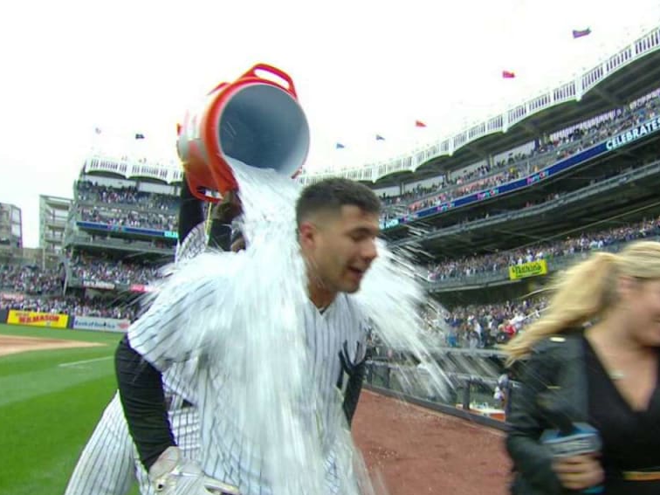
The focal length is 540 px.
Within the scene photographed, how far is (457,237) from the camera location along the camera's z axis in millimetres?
35758

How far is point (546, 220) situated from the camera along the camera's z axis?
103ft

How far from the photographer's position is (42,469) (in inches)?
205

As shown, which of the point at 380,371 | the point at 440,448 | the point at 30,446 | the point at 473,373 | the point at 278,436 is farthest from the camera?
the point at 380,371

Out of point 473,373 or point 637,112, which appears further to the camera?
point 637,112

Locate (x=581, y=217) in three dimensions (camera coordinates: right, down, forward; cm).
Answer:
(1459, -172, 3048)

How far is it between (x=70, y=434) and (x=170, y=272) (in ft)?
19.3

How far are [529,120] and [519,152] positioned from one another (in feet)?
9.67

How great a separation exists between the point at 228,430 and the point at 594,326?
1345 millimetres

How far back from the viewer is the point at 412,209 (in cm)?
3891

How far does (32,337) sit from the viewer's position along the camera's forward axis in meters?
25.3

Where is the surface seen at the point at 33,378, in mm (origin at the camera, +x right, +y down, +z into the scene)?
(-5932, 2634, 11419)

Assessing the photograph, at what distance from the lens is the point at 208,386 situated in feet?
5.54

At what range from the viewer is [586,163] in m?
28.5

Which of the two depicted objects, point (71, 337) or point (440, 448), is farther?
point (71, 337)

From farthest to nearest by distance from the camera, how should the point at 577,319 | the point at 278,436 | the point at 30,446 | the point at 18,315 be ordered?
the point at 18,315
the point at 30,446
the point at 577,319
the point at 278,436

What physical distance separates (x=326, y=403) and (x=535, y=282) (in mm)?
29130

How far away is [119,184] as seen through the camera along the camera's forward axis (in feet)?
188

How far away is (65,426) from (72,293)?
4478cm

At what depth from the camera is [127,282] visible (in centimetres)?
4514

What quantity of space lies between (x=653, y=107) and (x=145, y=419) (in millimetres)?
30135

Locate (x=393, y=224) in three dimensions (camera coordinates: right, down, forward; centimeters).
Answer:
(39, -14, 329)
